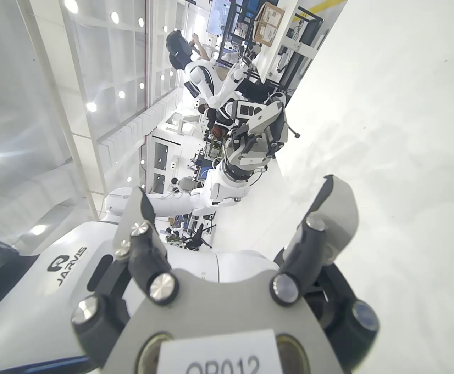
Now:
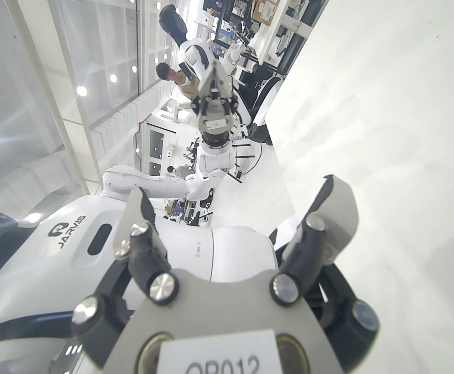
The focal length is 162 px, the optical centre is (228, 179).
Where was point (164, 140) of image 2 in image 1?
[169, 152]
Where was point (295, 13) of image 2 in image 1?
[295, 33]
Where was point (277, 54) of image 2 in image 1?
[278, 70]
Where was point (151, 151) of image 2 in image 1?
[156, 162]
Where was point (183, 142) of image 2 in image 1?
[187, 154]
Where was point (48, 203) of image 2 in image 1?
[54, 214]
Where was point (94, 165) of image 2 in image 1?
[100, 177]
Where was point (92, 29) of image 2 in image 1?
[103, 51]
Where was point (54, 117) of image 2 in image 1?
[64, 132]
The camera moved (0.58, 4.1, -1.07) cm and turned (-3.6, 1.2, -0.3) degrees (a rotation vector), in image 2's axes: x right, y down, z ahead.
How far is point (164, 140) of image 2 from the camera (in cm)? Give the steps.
In image 1: (169, 152)
Lens distortion: small
Without the rotation = (169, 152) rotated by (3.6, -1.2, 0.3) degrees = (165, 141)
Parallax in x = 165 - 164 = 1 px, too small to triangulate
Depth ≈ 600.6 cm
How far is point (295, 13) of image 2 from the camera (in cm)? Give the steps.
In image 1: (295, 33)
Lens distortion: small
Without the rotation = (295, 33) rotated by (3.6, -1.2, 0.3) degrees = (296, 15)
Parallax in y = 15 - 13 = 2 px, too small to triangulate
Depth ≈ 193.4 cm
